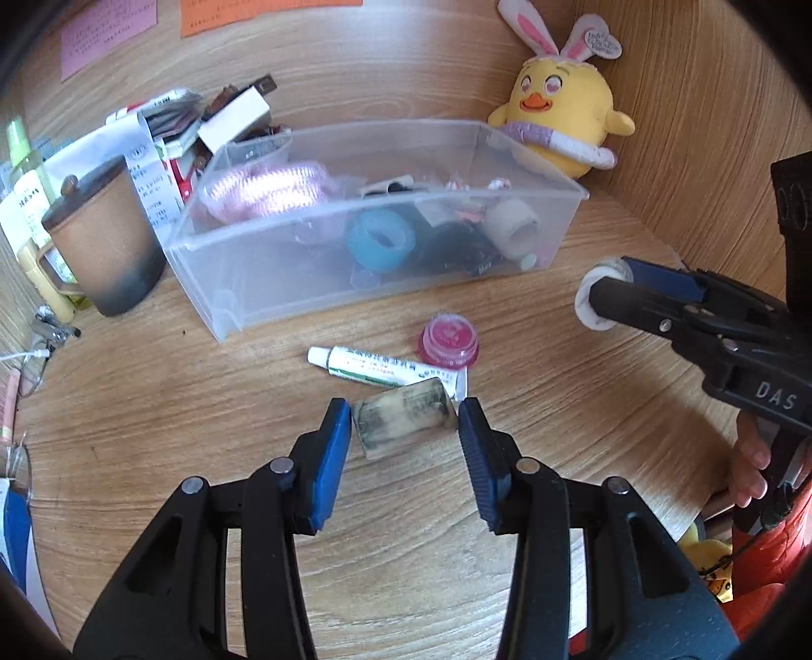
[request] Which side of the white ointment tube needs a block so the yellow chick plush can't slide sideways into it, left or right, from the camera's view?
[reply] Right
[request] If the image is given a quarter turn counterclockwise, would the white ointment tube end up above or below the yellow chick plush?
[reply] Below
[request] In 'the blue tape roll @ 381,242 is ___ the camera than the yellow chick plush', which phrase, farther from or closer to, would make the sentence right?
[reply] Closer to
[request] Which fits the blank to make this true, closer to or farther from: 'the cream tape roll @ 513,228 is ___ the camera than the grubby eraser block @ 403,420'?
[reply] Farther from
